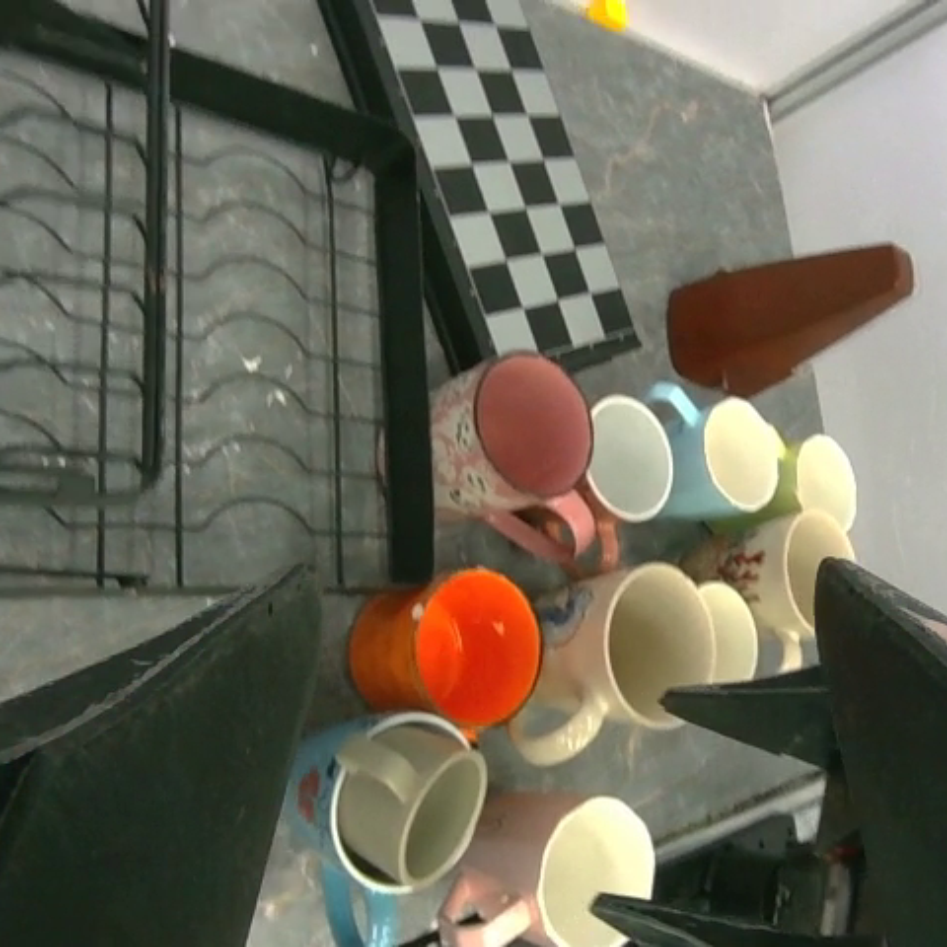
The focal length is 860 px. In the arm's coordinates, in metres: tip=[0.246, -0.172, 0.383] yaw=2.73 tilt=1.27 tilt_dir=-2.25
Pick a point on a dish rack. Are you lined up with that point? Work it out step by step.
Dish rack: pixel (77, 336)
Going straight down, the gripper lands at: (103, 677)
Offset right in the picture: about -0.037 m
Offset up in the picture: about 0.166 m
Picture right, in the arm's axes = (cos(yaw), sin(yaw)) = (cos(2.73), sin(2.73)) = (-0.916, 0.400)
Picture up, in the arm's axes = (-sin(yaw), cos(yaw)) = (-0.400, -0.916)
Move = offset right * picture right + offset up * picture up = -0.037 * (-0.916, 0.400) + 0.166 * (-0.400, -0.916) = (-0.033, -0.167) m
New position = tip + move = (0.246, -0.172) + (-0.033, -0.167) = (0.213, -0.339) m
Distance to move = sqrt((-0.033)^2 + (-0.167)^2) = 0.170 m
Lined up (within 0.02 m)? 0.170 >= 0.02, so no
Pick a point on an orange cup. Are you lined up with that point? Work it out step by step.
Orange cup: pixel (442, 640)
Going straight down, the gripper lands at: (103, 677)
Offset right in the picture: about 0.179 m
Offset up in the picture: about 0.027 m
Picture right, in the arm's axes = (cos(yaw), sin(yaw)) = (cos(2.73), sin(2.73)) = (-0.916, 0.400)
Picture up, in the arm's axes = (-sin(yaw), cos(yaw)) = (-0.400, -0.916)
Move = offset right * picture right + offset up * picture up = 0.179 * (-0.916, 0.400) + 0.027 * (-0.400, -0.916) = (-0.175, 0.047) m
New position = tip + move = (0.246, -0.172) + (-0.175, 0.047) = (0.071, -0.125) m
Distance to move = sqrt((-0.175)^2 + 0.047^2) = 0.181 m
Lined up (within 0.02 m)? 0.181 >= 0.02, so no
